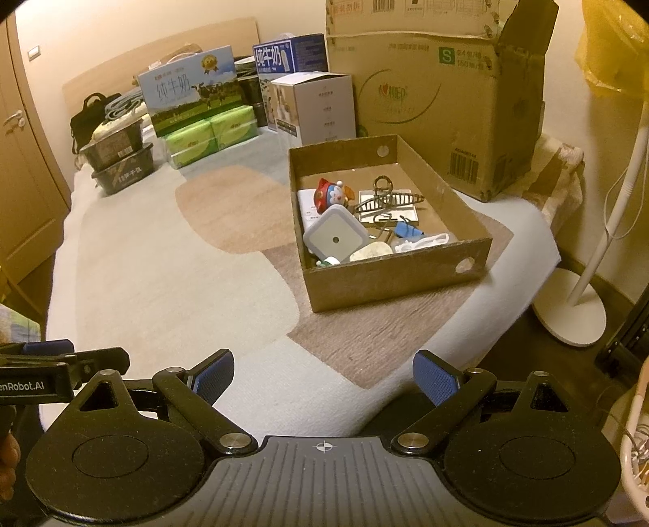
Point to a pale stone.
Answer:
(371,250)

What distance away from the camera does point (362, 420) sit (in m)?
0.254

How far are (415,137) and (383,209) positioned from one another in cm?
17.4

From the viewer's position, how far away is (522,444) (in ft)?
0.157

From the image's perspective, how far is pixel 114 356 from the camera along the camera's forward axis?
0.160m

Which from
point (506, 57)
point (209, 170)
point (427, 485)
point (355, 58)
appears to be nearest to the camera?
point (427, 485)

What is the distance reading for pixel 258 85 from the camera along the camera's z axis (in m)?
0.769

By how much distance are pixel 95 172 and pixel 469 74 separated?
0.927 meters

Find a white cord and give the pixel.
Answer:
(426, 241)

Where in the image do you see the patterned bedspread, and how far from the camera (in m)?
(162,264), 0.435 m

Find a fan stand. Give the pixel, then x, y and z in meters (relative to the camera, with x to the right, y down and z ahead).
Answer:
(576, 308), at (0.854, 0.096, 0.754)

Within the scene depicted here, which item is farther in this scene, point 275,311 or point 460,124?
point 460,124

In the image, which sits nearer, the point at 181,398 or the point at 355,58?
the point at 181,398

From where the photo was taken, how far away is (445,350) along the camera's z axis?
0.294m

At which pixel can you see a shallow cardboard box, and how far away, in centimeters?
[390,280], 31.7 centimeters

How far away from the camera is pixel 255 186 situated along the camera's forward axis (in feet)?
1.871

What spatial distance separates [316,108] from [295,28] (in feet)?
4.535

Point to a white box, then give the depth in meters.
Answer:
[316, 106], 0.526 meters

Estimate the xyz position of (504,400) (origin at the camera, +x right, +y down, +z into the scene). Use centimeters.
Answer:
(5.5, 3.6, 7.5)

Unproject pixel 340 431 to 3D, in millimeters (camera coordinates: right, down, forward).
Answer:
(16, 135, 247)

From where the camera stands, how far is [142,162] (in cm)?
71.1

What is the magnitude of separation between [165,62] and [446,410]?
1.911 meters

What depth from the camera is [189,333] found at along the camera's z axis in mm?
336
